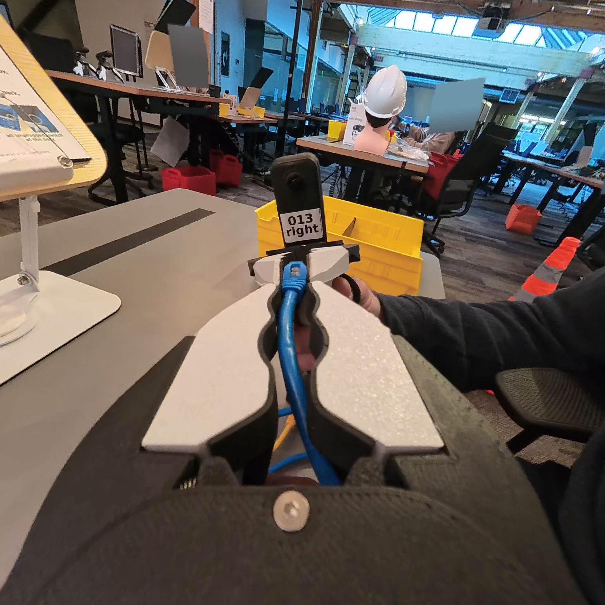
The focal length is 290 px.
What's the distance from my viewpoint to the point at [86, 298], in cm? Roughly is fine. The point at [86, 298] sits about 39 centimetres away.
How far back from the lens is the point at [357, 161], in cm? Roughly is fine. I'd estimate 170 centimetres.
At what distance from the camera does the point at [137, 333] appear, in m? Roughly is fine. Roughly 0.35 metres from the viewpoint.
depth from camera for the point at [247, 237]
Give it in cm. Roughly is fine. That's 65 centimetres.
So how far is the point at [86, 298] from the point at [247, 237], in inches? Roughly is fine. About 14 inches.
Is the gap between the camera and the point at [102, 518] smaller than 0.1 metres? yes
